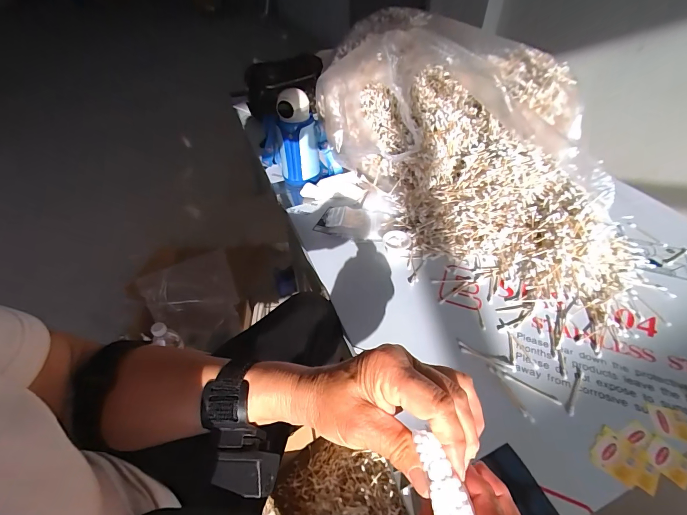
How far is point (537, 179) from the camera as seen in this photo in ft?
2.147

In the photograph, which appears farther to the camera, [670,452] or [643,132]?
[643,132]

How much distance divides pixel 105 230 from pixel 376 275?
127.8 cm

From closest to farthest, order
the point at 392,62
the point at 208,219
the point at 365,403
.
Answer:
the point at 365,403, the point at 392,62, the point at 208,219

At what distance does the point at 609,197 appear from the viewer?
63.2 cm

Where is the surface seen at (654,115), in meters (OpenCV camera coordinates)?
(1.024, -0.467, 1.090)

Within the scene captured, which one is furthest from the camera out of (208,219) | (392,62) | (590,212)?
(208,219)

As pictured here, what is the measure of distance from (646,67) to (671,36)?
3.91 inches

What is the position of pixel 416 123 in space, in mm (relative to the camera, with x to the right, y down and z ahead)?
(167, -308, 758)

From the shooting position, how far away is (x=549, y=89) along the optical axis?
0.725 meters

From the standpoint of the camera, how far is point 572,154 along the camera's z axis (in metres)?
0.610

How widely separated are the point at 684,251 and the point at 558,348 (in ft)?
1.259

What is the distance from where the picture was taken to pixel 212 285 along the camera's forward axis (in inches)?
42.24

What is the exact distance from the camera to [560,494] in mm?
373

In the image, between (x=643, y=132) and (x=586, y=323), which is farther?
(x=643, y=132)

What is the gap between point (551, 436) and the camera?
0.413 metres

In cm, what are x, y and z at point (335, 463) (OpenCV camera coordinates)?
(-1.9, 47.2, 75.8)

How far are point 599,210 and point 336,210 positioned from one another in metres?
0.494

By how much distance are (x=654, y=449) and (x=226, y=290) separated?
1.015 m

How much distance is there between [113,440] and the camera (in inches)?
9.92

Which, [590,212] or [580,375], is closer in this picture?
[580,375]

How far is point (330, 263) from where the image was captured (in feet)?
2.081

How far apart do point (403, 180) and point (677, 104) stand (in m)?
0.990
